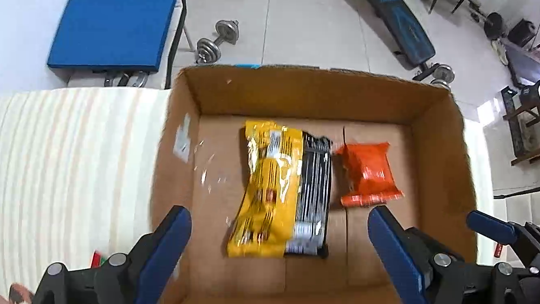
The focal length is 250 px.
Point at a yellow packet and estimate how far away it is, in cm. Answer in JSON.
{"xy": [263, 228], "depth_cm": 26.2}
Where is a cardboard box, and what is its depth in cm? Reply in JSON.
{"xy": [200, 173], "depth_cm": 30.8}
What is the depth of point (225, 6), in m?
1.343
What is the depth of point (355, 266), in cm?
28.0
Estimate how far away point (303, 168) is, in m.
0.291
